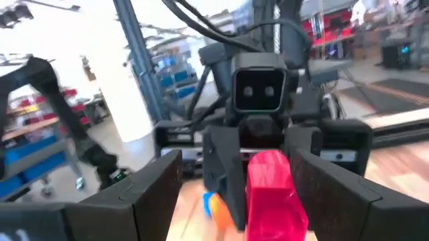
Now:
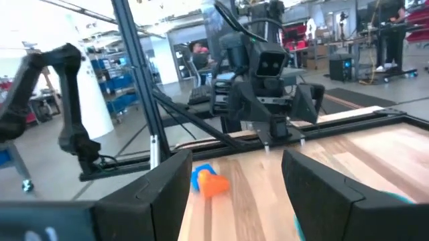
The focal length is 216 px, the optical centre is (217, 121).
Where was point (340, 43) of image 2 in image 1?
[394, 26]
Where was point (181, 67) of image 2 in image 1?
hidden
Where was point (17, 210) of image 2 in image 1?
on the gripper
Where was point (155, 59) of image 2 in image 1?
[192, 59]
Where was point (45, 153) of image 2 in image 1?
hidden
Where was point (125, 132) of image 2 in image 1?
hidden
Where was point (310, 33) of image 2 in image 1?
[357, 18]
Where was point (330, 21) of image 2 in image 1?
[381, 2]
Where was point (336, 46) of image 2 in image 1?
[389, 30]
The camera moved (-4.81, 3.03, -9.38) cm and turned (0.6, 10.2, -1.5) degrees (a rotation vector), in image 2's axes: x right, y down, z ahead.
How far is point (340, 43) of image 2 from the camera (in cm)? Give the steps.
Match in image 1: (394, 26)
Lens distortion: small
Without the rotation = (394, 26) rotated by (-0.6, -10.2, 1.5) degrees = (339, 43)
Disparity in x = 339 − 340 = -1 px, too small to triangulate
Depth ≈ 457.8 cm
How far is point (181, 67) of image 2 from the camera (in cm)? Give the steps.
Match in image 1: hidden, so can't triangulate
Depth ≈ 449.2 cm
